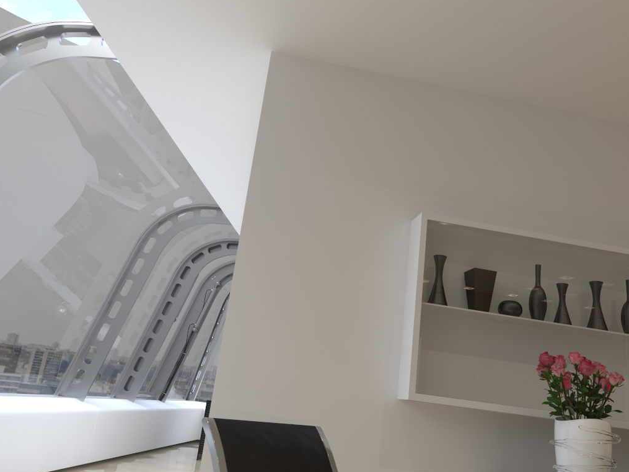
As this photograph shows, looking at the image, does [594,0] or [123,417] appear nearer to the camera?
[594,0]

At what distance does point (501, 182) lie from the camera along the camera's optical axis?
3.11 metres

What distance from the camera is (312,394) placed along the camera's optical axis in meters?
2.64

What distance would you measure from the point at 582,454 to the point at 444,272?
3.19 feet

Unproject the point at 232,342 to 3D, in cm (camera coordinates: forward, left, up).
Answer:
(265, 39, -51)

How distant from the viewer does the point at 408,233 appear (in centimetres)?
294

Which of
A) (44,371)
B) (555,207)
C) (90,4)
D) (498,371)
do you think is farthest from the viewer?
(44,371)

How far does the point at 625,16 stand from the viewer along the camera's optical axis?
2.51 m

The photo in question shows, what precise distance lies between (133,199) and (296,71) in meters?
3.74

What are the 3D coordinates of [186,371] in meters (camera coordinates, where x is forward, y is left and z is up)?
(10.66, 2.49, -2.63)

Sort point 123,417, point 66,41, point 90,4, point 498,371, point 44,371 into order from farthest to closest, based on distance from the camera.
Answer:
point 123,417
point 44,371
point 66,41
point 90,4
point 498,371

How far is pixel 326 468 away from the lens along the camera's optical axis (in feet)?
7.23

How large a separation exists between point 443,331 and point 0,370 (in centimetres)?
457

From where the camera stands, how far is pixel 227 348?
264 centimetres

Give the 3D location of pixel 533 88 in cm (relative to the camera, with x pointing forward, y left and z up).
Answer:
(313, -125, 84)

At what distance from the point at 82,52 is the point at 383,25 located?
2083 mm

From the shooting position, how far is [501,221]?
3.05 meters

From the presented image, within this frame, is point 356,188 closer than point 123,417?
Yes

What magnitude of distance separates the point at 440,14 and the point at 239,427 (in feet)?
6.81

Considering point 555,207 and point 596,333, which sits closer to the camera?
point 596,333

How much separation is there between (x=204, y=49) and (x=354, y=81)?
89cm

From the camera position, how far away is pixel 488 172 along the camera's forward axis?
10.2ft

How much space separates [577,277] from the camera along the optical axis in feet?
9.31
